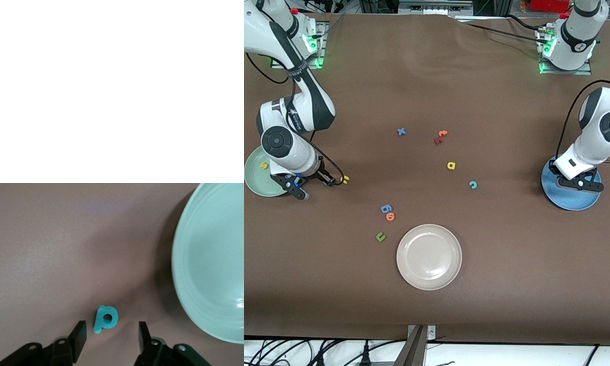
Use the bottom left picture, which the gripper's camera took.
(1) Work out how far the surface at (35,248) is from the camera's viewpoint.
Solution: ~0.150 m.
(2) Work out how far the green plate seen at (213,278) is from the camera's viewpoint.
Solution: ~0.168 m.
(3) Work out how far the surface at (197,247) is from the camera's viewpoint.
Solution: ~0.159 m.
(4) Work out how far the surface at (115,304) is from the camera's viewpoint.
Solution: ~0.169 m.
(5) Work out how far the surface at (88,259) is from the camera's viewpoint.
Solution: ~0.157 m.
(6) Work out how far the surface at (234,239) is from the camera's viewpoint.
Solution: ~0.161 m.
